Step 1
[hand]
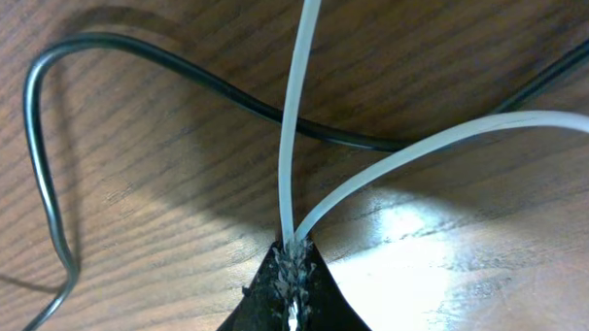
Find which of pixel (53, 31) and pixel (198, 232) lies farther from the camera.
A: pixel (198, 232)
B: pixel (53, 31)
A

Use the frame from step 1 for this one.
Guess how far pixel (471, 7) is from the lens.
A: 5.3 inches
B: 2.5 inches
B

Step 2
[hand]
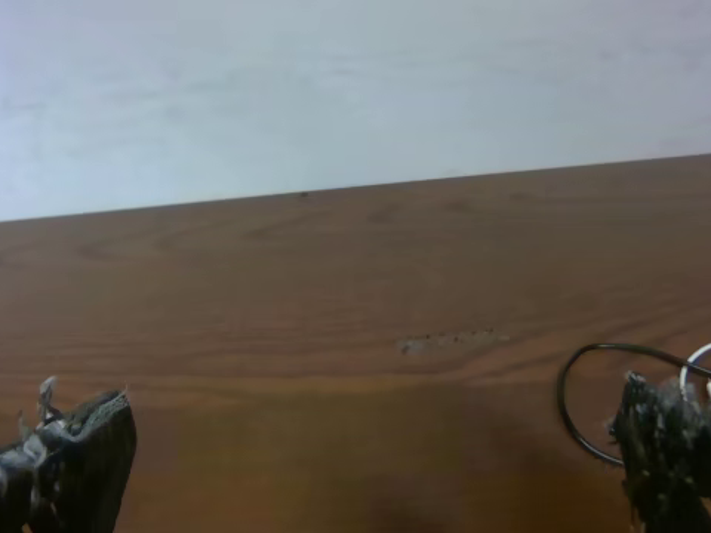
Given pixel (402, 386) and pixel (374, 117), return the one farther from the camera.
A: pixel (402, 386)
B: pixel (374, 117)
B

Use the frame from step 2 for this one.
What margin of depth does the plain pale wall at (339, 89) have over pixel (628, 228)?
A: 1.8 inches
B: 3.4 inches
B

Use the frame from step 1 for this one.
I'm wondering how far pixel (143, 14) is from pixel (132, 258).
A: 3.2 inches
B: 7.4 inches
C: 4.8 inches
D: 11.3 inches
A

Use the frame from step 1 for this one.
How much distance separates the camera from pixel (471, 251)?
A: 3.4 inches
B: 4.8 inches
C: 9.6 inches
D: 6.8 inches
A

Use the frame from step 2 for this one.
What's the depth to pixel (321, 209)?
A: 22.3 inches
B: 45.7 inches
A

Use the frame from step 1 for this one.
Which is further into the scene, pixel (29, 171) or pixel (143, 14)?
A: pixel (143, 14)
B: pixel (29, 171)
B

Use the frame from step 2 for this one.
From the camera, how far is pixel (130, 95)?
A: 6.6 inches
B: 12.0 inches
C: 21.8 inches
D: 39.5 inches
C

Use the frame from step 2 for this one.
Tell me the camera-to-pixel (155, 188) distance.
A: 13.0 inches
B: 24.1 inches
B

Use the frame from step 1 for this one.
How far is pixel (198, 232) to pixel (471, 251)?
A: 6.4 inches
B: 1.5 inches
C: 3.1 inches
C

